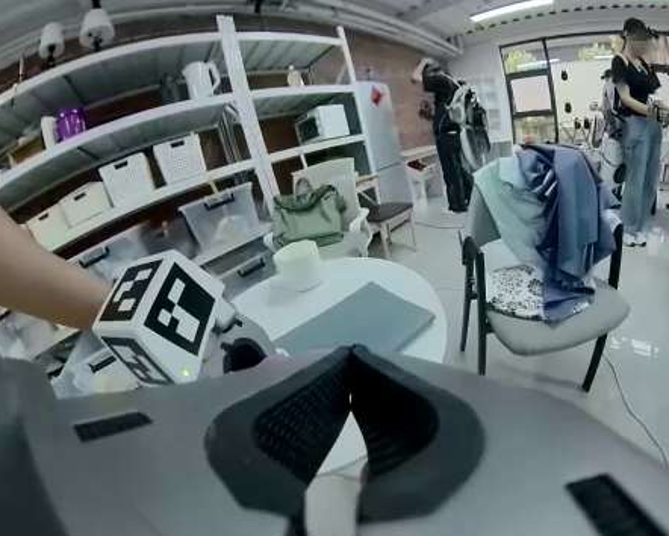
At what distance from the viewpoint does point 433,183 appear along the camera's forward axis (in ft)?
9.672

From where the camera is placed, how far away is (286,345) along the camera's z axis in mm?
355

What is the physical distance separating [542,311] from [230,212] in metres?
1.461

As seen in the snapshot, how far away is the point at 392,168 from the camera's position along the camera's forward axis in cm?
211.5

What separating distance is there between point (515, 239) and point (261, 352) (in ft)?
2.726

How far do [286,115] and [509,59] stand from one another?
4.769 meters

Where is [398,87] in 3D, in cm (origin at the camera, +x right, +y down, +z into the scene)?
(92.1, -266.2, 266.8)

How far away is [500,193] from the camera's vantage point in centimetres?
64.4

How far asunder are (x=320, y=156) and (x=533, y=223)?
6.136ft

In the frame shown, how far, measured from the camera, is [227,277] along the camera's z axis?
4.262 ft

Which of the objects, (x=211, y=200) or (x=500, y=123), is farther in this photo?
(x=500, y=123)

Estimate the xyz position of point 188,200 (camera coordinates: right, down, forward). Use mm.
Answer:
(-1094, -469, 1514)

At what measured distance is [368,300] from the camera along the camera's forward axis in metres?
0.396

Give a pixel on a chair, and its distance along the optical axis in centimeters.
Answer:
(536,338), 42.6 centimeters

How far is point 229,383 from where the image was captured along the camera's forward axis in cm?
8.2

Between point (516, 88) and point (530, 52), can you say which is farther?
point (516, 88)

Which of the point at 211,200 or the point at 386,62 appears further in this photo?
the point at 386,62

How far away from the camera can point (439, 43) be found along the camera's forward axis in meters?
2.546

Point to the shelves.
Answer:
(130, 138)

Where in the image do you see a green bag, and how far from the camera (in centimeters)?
(308, 214), 136.8 centimeters
